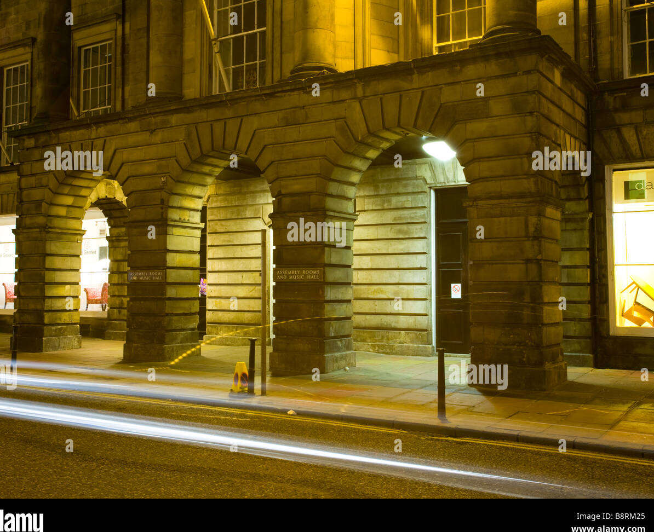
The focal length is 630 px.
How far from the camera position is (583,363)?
14879 millimetres

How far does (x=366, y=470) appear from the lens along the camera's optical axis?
6.75 m

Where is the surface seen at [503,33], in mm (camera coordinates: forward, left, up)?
(12676, -3525, 4653)

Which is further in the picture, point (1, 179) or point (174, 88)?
point (1, 179)

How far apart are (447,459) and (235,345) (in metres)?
13.9

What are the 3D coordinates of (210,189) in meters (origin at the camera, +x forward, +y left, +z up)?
(21.30, 3.92, 2.57)

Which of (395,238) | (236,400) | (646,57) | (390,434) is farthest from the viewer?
(395,238)

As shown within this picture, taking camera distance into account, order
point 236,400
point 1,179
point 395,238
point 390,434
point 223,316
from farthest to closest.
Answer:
point 1,179 > point 223,316 > point 395,238 > point 236,400 > point 390,434

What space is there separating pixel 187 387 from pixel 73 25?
17137 mm

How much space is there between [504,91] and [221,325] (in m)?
12.4

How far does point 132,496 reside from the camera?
570 centimetres

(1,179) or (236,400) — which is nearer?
(236,400)

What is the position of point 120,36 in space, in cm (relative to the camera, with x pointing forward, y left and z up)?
(2193, 719, 799)

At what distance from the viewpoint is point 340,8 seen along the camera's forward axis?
53.7ft

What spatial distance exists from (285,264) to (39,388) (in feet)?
19.1

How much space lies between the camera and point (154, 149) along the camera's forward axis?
17.4 m

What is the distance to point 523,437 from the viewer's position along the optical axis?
842cm

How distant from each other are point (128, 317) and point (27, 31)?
15.0m

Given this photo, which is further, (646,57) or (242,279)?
(242,279)

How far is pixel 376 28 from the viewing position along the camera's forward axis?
16.7 metres

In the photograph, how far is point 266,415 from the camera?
10234 millimetres

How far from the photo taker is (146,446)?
773cm

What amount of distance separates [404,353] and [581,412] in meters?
7.77
